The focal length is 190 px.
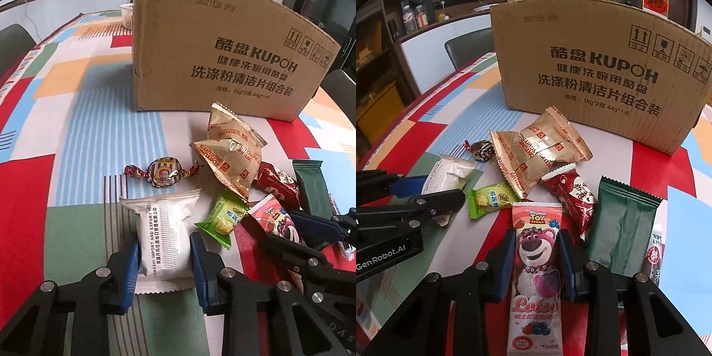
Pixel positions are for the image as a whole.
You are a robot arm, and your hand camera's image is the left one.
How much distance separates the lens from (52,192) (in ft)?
0.44

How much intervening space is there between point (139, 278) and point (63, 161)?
0.406 ft

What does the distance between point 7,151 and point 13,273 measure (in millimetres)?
133

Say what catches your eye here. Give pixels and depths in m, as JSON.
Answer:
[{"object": "patterned tablecloth", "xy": [12, 211], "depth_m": 0.116}, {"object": "brown cardboard box", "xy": [213, 56], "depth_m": 0.148}, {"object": "round foil candy", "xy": [163, 173], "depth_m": 0.142}, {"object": "small green packet", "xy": [223, 220], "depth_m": 0.129}, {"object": "white pillow packet", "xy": [163, 235], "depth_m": 0.100}]

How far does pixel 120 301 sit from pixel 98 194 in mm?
96

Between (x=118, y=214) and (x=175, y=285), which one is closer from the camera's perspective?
(x=175, y=285)

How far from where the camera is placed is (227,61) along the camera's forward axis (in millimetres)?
153

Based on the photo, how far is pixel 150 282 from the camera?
9.6 centimetres

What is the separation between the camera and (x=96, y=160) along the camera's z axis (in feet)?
0.52

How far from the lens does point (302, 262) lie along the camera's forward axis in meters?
0.10

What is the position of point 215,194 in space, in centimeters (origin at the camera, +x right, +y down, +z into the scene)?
(3.1, 1.4, 15.7)

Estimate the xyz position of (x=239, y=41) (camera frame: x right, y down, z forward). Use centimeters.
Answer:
(5.8, -12.5, 13.3)

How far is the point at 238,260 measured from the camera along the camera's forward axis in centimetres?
13.0

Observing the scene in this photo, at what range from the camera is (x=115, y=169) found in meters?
0.15

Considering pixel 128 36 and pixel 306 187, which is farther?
pixel 128 36

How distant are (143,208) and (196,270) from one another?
4.6cm

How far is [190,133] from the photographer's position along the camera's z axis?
191mm

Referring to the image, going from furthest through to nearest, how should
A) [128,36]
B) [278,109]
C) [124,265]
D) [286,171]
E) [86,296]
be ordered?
[128,36] → [278,109] → [286,171] → [124,265] → [86,296]
